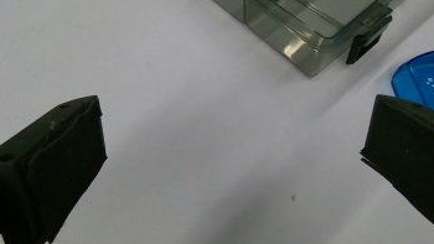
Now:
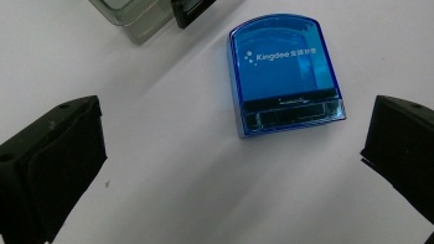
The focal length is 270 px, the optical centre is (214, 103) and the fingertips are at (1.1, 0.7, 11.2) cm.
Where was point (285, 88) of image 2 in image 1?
out of view
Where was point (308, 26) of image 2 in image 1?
out of view
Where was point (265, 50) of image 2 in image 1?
out of view
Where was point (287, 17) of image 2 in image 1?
out of view
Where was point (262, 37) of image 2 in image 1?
out of view
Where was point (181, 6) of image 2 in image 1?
[364, 41]
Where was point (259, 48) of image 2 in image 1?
out of view
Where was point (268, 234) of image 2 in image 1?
out of view
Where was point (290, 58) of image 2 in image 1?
out of view
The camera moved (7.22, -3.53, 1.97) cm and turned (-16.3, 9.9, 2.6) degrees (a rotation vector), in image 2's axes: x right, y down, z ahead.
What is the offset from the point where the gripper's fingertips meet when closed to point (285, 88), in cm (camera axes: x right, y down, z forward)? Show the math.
Same point in image 1: out of view, so can't triangulate
Depth by eye ≈ 12.9 cm
Right of the camera = (x − centre x) × depth / focal length = (285 − 214) × 12.9 / 270 = 3.4 cm
Down from the camera = (y − centre y) × depth / focal length = (88 − 103) × 12.9 / 270 = -0.7 cm
From the fingertips = (right, down, depth) − fingertips = (3.4, -0.7, 12.9) − (1.1, 0.7, 11.2) = (2.3, -1.4, 1.7) cm
Is that point where the fingertips would close? no
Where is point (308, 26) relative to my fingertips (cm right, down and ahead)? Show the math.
Same point in image 1: out of view, so can't triangulate
Depth by eye ≈ 13.7 cm
Right of the camera = (x − centre x) × depth / focal length = (308 − 214) × 13.7 / 270 = 4.8 cm
Down from the camera = (y − centre y) × depth / focal length = (26 − 103) × 13.7 / 270 = -3.9 cm
From the fingertips = (right, down, depth) − fingertips = (4.8, -3.9, 13.7) − (1.1, 0.7, 11.2) = (3.7, -4.6, 2.5) cm
Is that point where the fingertips would close? no
